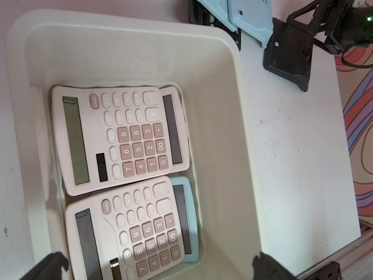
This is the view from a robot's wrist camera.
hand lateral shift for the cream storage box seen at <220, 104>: Right: 2.9 in.
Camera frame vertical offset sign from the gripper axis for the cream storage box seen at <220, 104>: Up.
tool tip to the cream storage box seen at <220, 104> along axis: 6.8 in.
